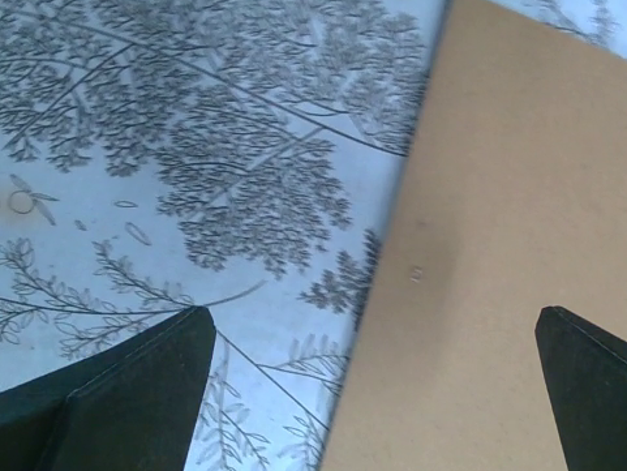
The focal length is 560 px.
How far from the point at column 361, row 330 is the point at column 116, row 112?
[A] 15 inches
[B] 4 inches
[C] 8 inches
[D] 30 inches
[B]
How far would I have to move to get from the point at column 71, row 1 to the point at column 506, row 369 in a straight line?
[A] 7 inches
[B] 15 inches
[A]
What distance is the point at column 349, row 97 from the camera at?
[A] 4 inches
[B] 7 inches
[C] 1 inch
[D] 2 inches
[B]
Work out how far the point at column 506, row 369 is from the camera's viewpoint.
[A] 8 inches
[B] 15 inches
[A]
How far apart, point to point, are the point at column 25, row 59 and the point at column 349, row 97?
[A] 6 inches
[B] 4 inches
[B]
